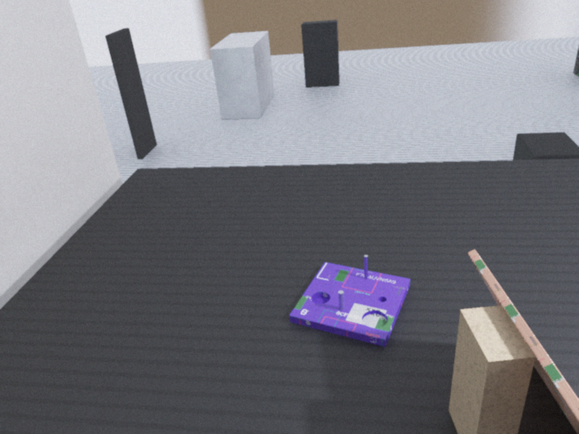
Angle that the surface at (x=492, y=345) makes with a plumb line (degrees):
90
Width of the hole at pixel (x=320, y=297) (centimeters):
2
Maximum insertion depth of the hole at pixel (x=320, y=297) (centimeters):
1
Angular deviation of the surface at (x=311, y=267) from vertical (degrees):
90
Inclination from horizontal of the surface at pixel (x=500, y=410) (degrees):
90
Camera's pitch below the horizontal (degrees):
30
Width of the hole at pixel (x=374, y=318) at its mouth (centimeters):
3
